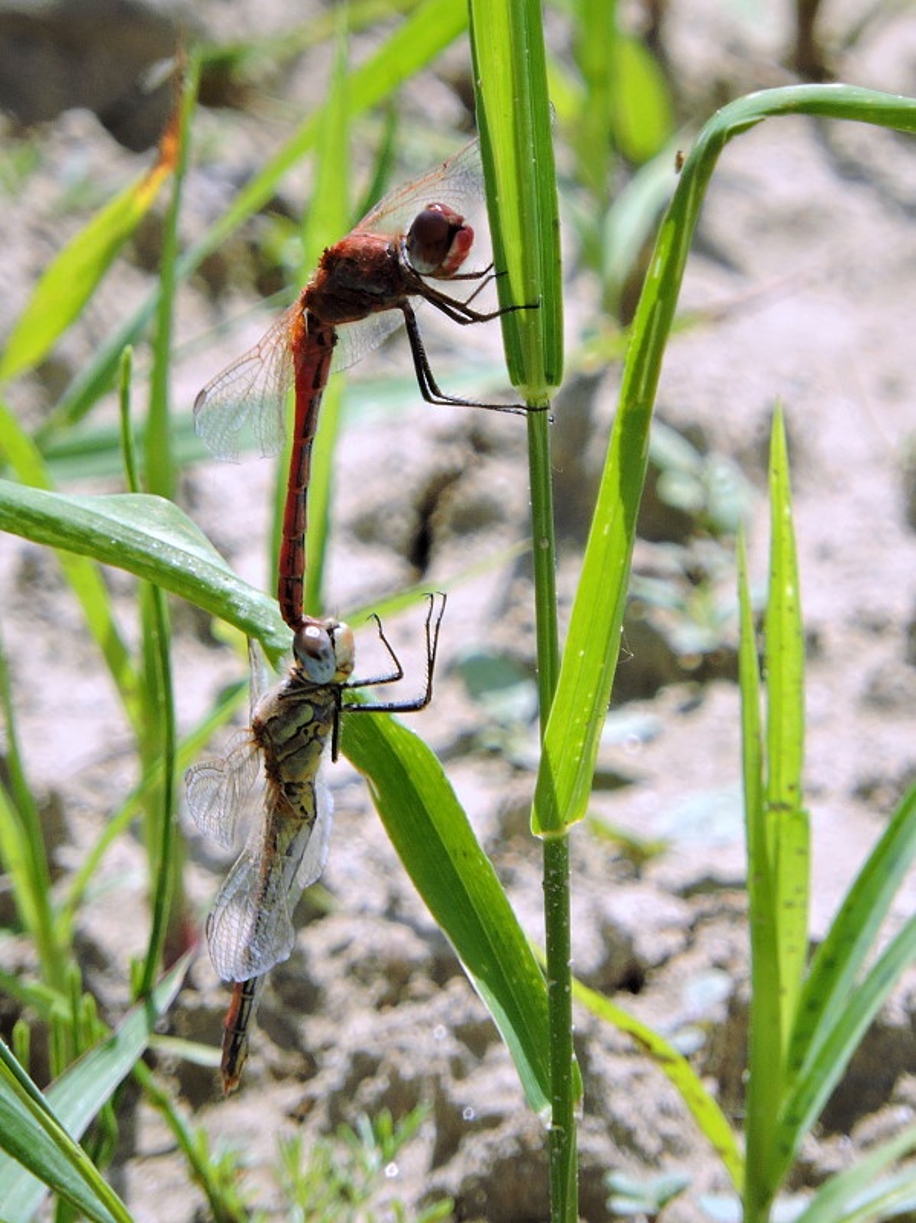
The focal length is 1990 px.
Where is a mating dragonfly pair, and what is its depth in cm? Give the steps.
Pixel: (324, 647)
Edges: (225, 1083), (401, 188)
Size in pixels = sqrt((401 - 225)^2 + (1083 - 188)^2) = 912 px
Actual size: about 7.0 cm
Depth = focal length * actual size / size in pixels = 1990 * 7.0 / 912 = 15.3 cm
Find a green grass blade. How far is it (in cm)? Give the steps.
Pixel: (760, 913)
Edges: (742, 532), (751, 1216)
Size in pixels = sqrt((751 - 742)^2 + (1216 - 532)^2) = 684 px
Actual size: about 4.8 cm
Depth = focal length * actual size / size in pixels = 1990 * 4.8 / 684 = 14.0 cm
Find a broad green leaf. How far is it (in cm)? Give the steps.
Pixel: (456, 884)
Edges: (367, 713), (548, 1098)
Size in pixels = sqrt((548 - 367)^2 + (1098 - 713)^2) = 425 px
Actual size: about 2.8 cm
Depth = focal length * actual size / size in pixels = 1990 * 2.8 / 425 = 13.1 cm
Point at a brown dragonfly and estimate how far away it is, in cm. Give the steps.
Pixel: (282, 806)
Edges: (227, 1090), (337, 622)
Size in pixels = sqrt((337 - 227)^2 + (1090 - 622)^2) = 481 px
Actual size: about 3.6 cm
Depth = focal length * actual size / size in pixels = 1990 * 3.6 / 481 = 14.9 cm
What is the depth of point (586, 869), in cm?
18.1
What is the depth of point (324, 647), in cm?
14.1
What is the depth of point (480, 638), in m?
0.214
